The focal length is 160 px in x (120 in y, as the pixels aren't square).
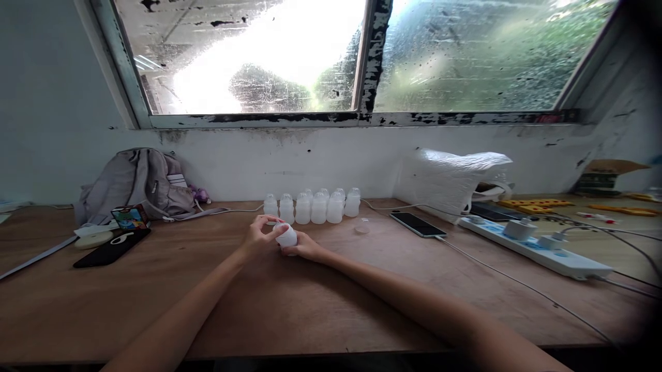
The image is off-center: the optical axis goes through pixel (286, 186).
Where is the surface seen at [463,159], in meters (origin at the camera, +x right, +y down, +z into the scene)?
(0.562, -0.115, 0.519)

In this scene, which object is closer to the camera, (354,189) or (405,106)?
(354,189)

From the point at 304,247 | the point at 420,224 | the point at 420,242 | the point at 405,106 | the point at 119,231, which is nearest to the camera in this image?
the point at 304,247

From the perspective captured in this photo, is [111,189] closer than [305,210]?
No

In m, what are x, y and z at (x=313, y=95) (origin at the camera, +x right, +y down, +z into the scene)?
(1.043, -4.535, 6.190)

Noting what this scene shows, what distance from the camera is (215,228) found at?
0.54m

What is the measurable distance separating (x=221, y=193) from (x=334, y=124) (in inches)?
25.67

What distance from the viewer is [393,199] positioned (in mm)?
775

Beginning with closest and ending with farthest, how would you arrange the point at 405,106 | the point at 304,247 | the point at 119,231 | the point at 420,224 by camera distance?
the point at 304,247 → the point at 119,231 → the point at 420,224 → the point at 405,106

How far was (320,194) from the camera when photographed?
52.1 cm

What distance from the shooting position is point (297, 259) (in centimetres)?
37.3

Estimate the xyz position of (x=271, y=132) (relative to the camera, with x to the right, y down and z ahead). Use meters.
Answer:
(-0.057, -0.286, 0.651)

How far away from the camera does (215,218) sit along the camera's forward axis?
2.022 feet

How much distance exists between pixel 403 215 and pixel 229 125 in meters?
0.86

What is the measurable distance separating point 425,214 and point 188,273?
78.2 centimetres

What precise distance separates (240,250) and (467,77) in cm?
115.6

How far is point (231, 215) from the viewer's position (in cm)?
62.5

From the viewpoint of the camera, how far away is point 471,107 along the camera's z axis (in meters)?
0.71

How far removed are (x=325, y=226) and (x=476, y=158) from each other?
20.98 inches

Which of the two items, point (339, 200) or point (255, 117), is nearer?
point (339, 200)

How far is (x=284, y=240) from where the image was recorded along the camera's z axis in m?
0.37

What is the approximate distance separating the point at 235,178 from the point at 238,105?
418.4 cm

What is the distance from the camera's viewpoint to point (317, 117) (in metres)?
0.67
